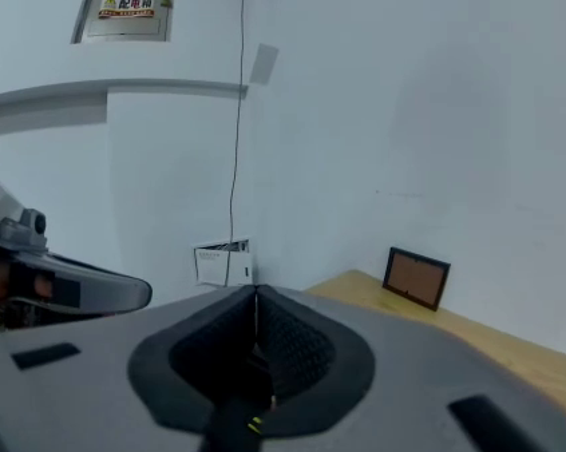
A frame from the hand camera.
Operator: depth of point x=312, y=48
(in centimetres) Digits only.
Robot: 56
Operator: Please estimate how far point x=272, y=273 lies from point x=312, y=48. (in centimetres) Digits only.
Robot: 103
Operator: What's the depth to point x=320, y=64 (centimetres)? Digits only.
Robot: 55
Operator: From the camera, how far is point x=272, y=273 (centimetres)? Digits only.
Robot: 107
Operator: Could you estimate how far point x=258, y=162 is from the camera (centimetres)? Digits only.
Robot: 95
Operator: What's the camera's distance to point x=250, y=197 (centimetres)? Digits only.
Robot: 101
